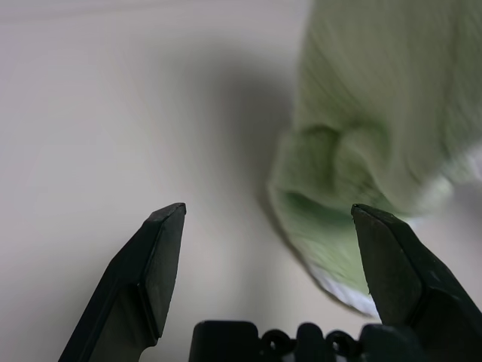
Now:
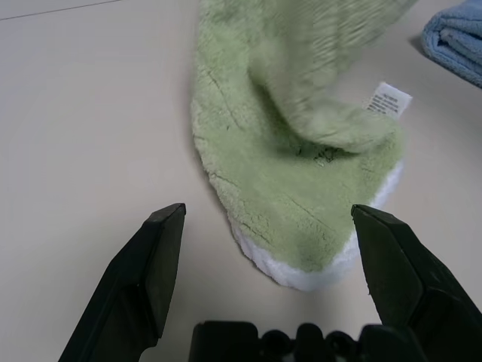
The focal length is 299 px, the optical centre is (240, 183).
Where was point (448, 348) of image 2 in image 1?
on the gripper
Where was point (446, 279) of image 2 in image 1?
on the gripper
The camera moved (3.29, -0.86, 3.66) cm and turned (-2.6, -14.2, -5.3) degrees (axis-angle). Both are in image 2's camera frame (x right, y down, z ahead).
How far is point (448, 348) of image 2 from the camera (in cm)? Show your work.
Same point in image 1: it moves with the camera, so can't triangulate
Depth: about 6.7 cm
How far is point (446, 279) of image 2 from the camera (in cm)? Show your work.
Same point in image 1: it moves with the camera, so can't triangulate
Depth: about 7.1 cm
